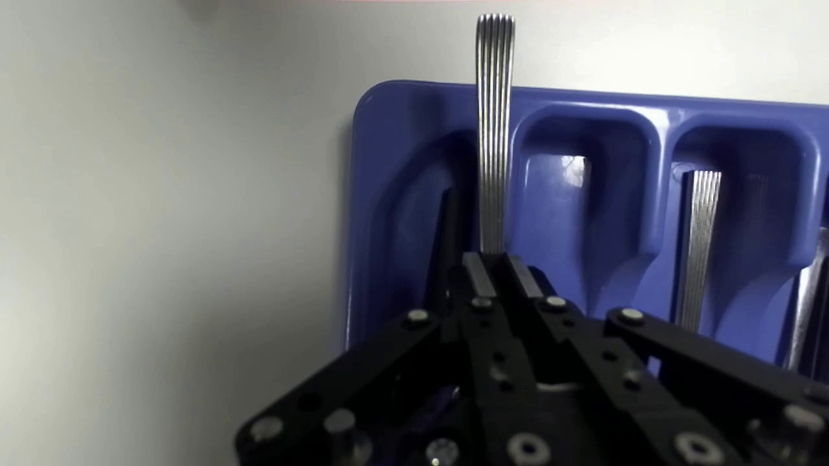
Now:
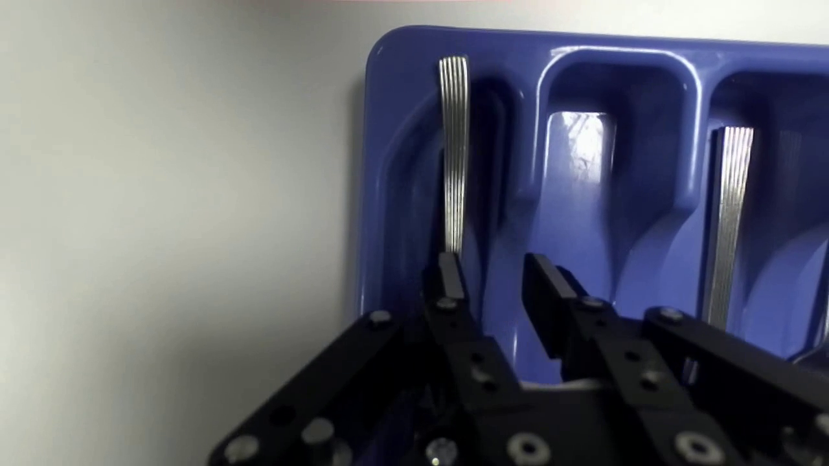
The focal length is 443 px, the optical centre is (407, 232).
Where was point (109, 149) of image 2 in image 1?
[118, 182]
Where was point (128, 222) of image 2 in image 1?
[134, 250]
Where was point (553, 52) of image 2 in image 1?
[527, 106]
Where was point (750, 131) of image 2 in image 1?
[718, 174]
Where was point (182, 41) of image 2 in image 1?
[188, 82]
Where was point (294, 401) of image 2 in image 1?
on the gripper
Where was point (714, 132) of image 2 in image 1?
[684, 175]
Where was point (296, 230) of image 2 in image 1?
[290, 260]
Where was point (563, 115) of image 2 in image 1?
[541, 158]
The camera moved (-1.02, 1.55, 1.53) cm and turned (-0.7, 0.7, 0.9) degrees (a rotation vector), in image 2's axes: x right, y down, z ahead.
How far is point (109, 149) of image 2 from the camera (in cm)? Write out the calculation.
Match in image 1: (118, 182)
Lens distortion: small
Corrected for the turn = (118, 182) rotated by (0.7, -0.7, -0.9) degrees = (109, 181)
Disparity in y = 181 − 149 = 32 px
Pixels from centre = 181 − 232 = -51 px
Depth = (focal length × move down − pixels from centre × move ahead) ÷ disparity = (443 × 1.55 − (-51) × 1.53) ÷ 32 = (686.65 − (-78.03)) ÷ 32 = 764.68 ÷ 32 = 23.9 cm
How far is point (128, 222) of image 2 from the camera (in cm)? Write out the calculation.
Match in image 1: (134, 250)
Lens distortion: small
Corrected for the turn = (134, 250) rotated by (0.7, -0.7, -0.9) degrees = (127, 249)
Disparity in y = 249 − 222 = 27 px
Pixels from centre = 249 − 232 = 17 px
Depth = (focal length × move down − pixels from centre × move ahead) ÷ disparity = (443 × 1.55 − 17 × 1.53) ÷ 27 = (686.65 − 26.01) ÷ 27 = 660.64 ÷ 27 = 24.5 cm
